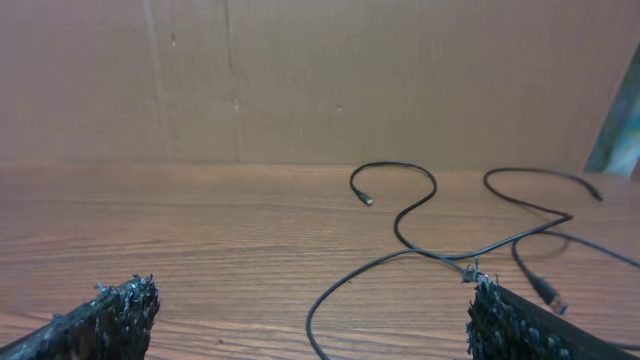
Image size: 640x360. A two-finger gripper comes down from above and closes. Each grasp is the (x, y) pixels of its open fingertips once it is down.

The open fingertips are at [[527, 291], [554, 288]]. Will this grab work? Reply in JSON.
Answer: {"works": true}

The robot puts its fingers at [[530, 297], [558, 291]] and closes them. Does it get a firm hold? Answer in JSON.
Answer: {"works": true}

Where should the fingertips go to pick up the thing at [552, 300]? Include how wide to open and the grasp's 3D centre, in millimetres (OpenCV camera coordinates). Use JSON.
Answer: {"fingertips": [[520, 296], [574, 296]], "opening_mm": 55, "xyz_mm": [236, 121, 328]}

